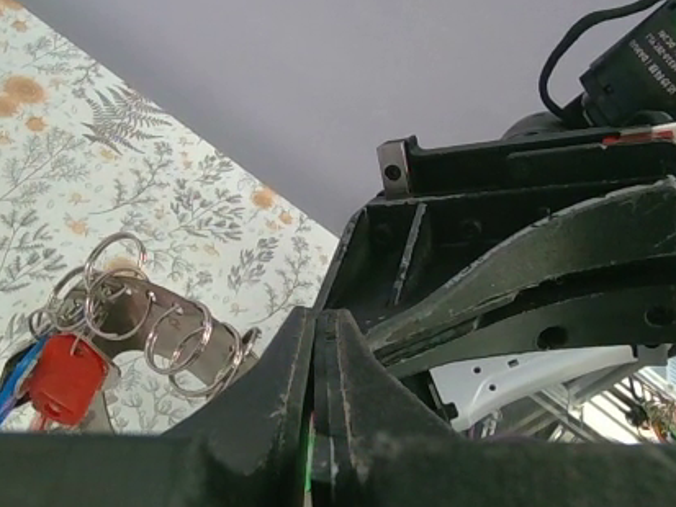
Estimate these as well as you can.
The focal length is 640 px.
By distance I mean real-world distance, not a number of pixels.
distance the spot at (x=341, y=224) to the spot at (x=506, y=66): 31.1 cm
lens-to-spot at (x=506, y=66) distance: 68.5 cm
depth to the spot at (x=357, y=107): 77.4 cm
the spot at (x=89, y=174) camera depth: 68.7 cm
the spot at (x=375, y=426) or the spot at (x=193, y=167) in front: the spot at (x=375, y=426)
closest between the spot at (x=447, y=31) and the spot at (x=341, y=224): the spot at (x=447, y=31)
